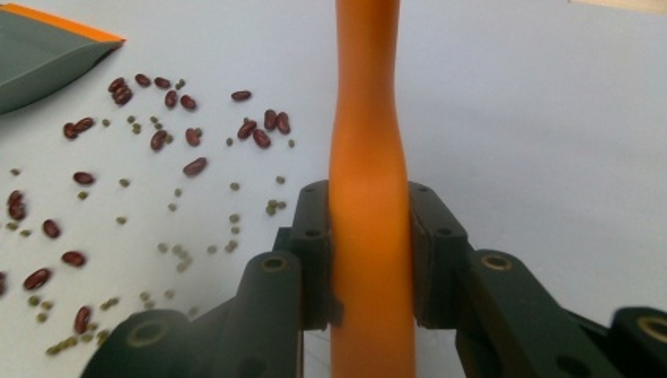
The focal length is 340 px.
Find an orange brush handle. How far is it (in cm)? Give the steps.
Location: (368, 207)
Opposite edges: (329, 189), (406, 188)
Apparent span = √((406 − 329)² + (189 − 188)²) = 77 px
Physical span ≈ 2.0 cm
Distance from the camera = focal length × physical span ÷ apparent span = 340 × 2.0 ÷ 77 = 8.8 cm
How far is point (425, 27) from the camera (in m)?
0.263
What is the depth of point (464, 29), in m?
0.257
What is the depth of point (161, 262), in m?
0.198
